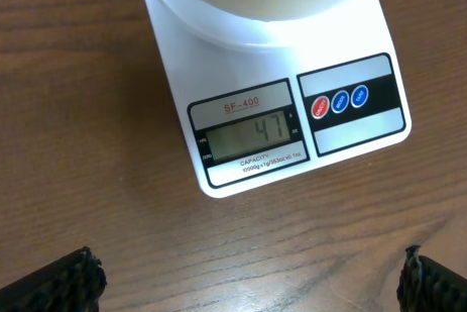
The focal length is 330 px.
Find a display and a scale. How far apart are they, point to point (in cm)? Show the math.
Display: at (258, 132), depth: about 20.8 cm
Scale: at (287, 86), depth: about 21.0 cm
Gap across the image: about 3.5 cm
Depth gap = 21.0 - 20.8 = 0.2 cm
Straight-line distance = sqrt(gap across the image^2 + depth gap^2) = sqrt(3.5^2 + 0.2^2) = 3.5 cm
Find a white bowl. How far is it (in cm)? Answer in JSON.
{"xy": [256, 0], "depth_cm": 14.1}
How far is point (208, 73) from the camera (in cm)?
20.3
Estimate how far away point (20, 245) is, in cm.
20.2
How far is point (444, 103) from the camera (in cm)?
24.6
